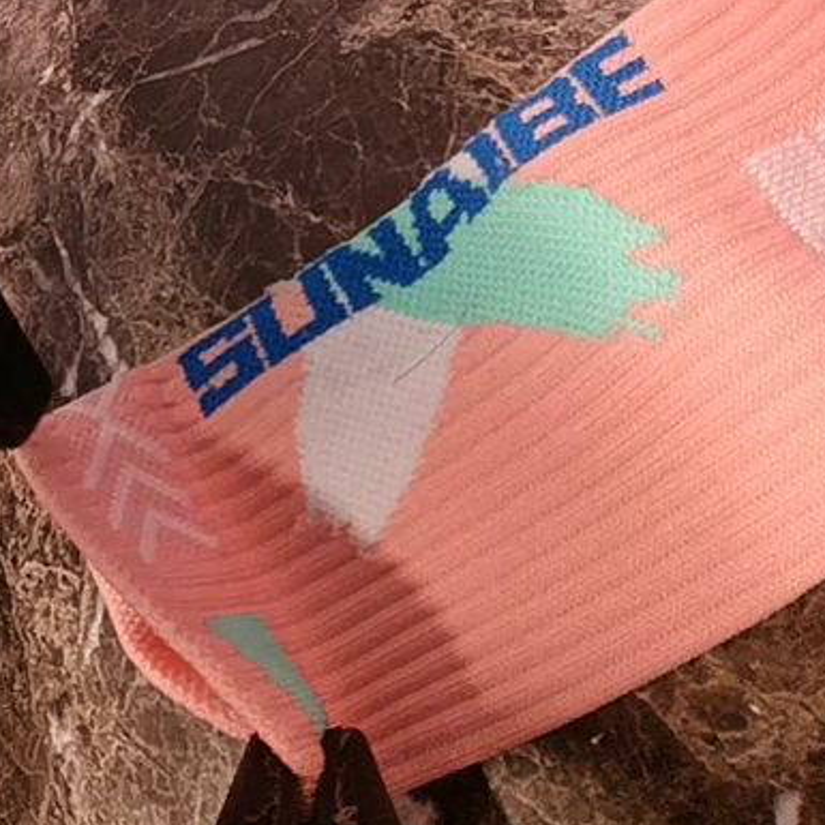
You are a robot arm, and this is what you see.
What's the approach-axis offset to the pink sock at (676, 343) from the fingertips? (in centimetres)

2.2 cm.

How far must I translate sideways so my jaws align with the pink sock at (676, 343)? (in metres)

0.050 m to the right.

